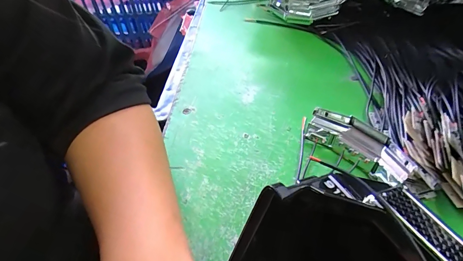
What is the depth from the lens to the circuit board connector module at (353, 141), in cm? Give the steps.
Edges: (310, 120), (410, 176)
True size parallel to the image plane ≈ 10.8 cm
Size in the image = sqrt((410 - 310)^2 + (176 - 120)^2) = 115 px
Focal length ≈ 310 px
Depth = focal length * true size / size in the image = 310 * 10.8 / 115 = 29.1 cm
